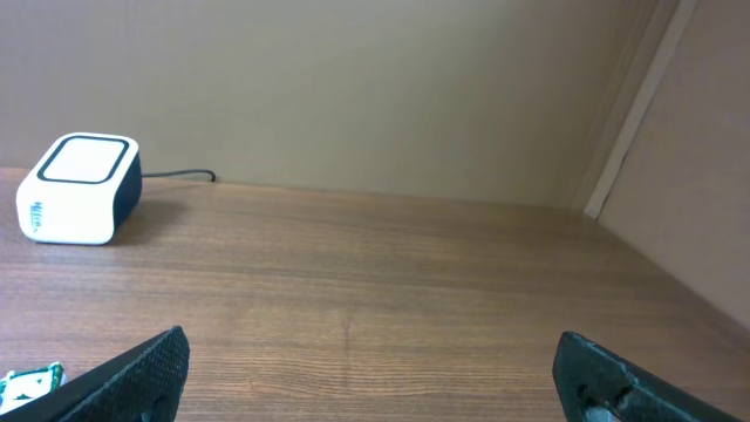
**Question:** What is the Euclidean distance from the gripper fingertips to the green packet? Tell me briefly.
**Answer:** Roughly 268 mm.

